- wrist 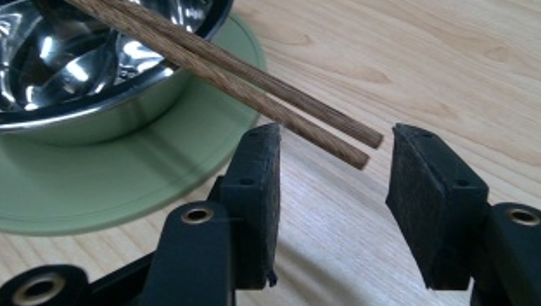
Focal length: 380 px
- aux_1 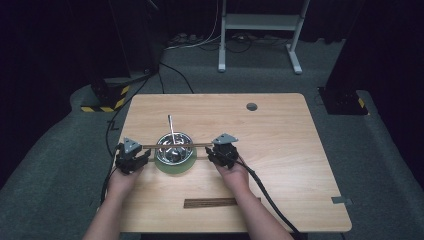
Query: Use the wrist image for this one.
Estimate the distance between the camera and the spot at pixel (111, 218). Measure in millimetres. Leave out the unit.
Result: 149
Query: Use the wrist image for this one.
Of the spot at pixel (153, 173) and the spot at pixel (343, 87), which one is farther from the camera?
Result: spot at pixel (343, 87)
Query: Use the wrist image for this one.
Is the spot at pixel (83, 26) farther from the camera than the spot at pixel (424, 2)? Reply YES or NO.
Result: NO
